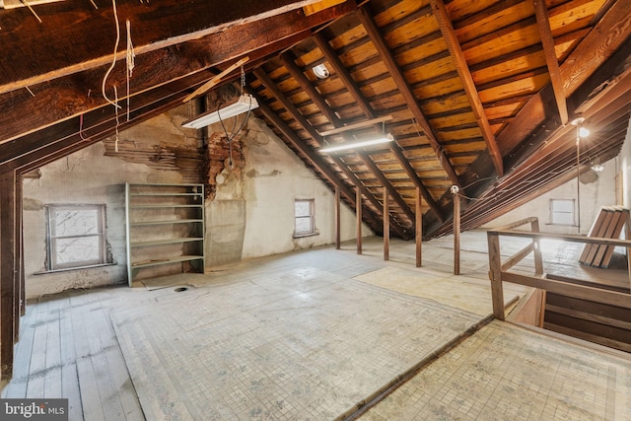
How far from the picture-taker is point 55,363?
7.43 ft

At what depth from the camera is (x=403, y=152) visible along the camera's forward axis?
457 cm

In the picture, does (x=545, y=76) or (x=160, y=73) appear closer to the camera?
(x=160, y=73)

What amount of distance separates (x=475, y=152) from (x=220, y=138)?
430cm

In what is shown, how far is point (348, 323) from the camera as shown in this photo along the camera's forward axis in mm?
2871

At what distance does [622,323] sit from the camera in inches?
159

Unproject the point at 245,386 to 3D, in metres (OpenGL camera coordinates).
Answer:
(-0.51, -1.28, -1.96)

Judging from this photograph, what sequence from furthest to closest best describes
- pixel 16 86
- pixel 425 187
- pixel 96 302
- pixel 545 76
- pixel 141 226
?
1. pixel 425 187
2. pixel 141 226
3. pixel 96 302
4. pixel 545 76
5. pixel 16 86

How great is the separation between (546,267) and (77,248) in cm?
783

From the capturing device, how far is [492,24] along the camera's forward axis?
8.56 feet

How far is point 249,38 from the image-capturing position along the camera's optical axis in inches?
59.4

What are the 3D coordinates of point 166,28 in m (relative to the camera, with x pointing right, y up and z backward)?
(-0.48, 0.58, -0.87)

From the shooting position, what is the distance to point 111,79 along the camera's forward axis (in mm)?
1249

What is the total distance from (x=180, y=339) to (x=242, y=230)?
3.08 m

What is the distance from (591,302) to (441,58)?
4509mm

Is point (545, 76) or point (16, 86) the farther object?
point (545, 76)

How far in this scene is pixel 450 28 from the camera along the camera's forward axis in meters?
2.61

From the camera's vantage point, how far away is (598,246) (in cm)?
505

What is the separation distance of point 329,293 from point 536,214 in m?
8.78

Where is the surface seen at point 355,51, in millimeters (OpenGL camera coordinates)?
(502, 1994, -3406)

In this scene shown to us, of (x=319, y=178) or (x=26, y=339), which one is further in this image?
(x=319, y=178)

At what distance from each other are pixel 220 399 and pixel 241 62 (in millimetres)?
2528

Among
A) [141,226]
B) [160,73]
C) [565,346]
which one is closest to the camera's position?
[160,73]
